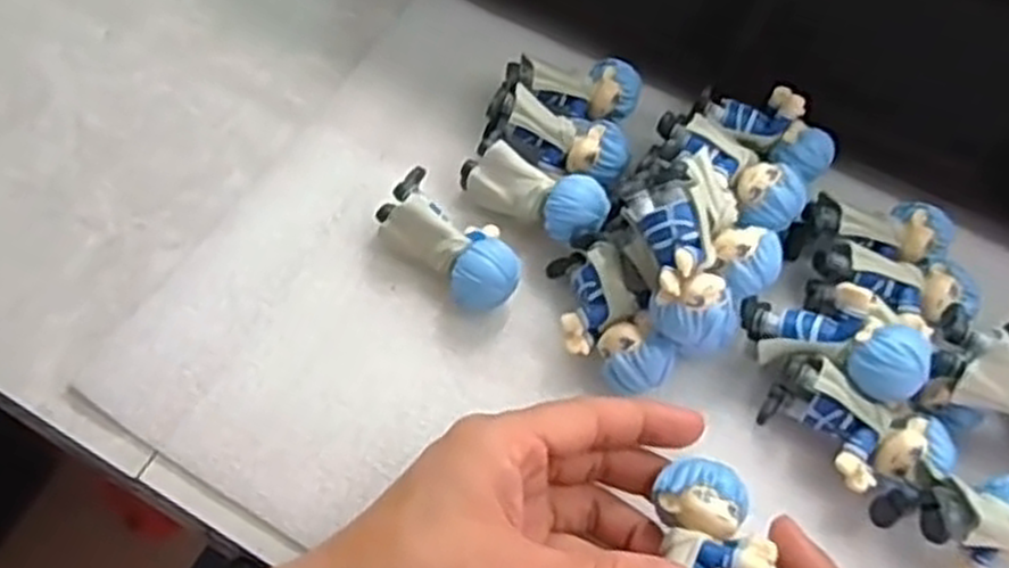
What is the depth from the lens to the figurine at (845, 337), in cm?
33.1
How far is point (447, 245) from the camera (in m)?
0.350
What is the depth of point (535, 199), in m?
0.359
